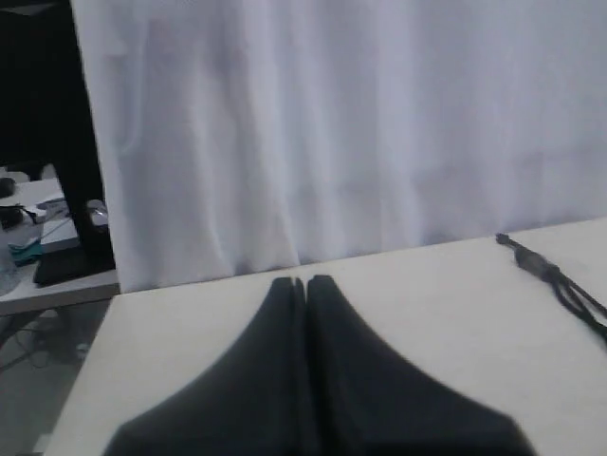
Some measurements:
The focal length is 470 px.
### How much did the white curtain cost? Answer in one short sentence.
I can't tell the curtain's price from the photo.

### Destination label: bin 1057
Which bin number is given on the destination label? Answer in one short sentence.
The label gives bin 1057.

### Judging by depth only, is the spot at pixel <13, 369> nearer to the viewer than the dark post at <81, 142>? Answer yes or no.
no

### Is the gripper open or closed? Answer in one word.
Closed

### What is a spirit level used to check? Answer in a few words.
Whether a surface is level

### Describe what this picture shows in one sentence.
A dark gripper reaches over a pale tabletop with a thin dark object on its right side, in front of a white curtain, with some clutter in the background on the left.

